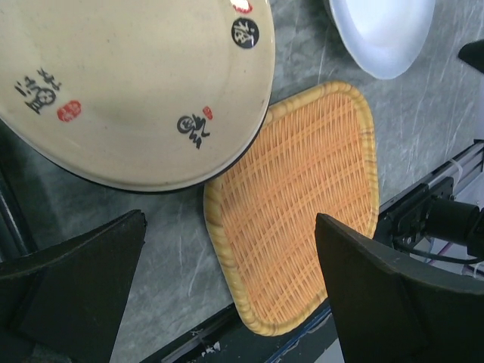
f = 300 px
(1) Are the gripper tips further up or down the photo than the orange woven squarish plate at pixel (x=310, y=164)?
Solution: down
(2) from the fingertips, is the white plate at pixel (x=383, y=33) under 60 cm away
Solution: yes
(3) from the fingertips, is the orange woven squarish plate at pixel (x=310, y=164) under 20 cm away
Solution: yes
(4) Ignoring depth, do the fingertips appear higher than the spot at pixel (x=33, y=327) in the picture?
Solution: yes
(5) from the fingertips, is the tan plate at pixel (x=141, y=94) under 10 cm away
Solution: yes
